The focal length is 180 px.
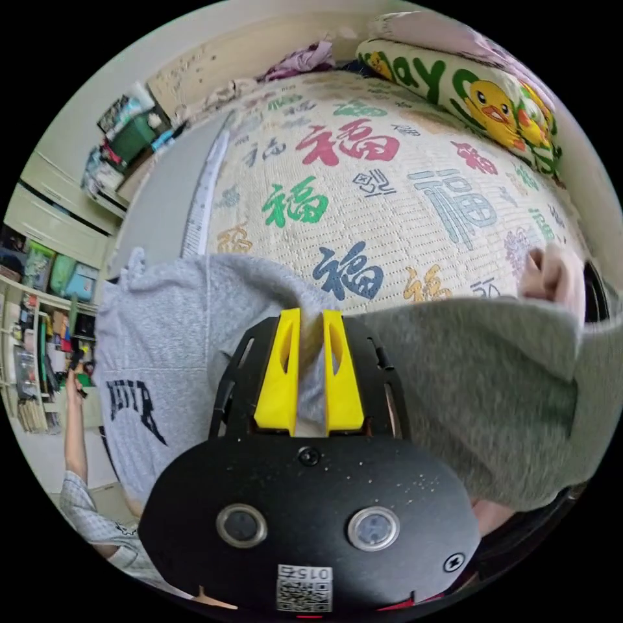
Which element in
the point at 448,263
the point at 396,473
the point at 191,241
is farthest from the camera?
the point at 191,241

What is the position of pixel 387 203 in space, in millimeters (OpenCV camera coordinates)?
(129, -198, 270)

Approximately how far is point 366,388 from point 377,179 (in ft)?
1.235

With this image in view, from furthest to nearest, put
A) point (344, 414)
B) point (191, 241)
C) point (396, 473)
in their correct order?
1. point (191, 241)
2. point (344, 414)
3. point (396, 473)

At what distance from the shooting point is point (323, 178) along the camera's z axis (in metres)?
0.306

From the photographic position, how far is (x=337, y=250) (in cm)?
27.2

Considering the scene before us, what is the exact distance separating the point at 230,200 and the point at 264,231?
157 millimetres

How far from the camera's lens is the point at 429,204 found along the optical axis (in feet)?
0.836

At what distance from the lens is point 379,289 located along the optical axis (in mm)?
251

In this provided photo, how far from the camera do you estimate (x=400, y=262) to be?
249 millimetres

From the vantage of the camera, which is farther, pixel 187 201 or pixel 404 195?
pixel 187 201

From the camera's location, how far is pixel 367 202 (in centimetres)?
27.8

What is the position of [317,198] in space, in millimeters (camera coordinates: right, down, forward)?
(8, -219, 297)

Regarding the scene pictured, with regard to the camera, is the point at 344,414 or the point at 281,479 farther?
the point at 344,414

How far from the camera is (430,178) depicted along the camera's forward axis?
0.867 feet

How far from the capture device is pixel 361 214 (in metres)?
0.276

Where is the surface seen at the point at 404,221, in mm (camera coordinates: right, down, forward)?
(151, -158, 259)

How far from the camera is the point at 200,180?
0.394 metres

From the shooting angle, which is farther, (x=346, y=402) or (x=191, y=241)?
(x=191, y=241)

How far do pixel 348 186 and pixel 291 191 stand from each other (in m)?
0.111

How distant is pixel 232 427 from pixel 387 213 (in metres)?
0.339

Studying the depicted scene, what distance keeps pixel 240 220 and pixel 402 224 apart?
0.307 m

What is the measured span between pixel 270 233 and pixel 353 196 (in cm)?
16.5
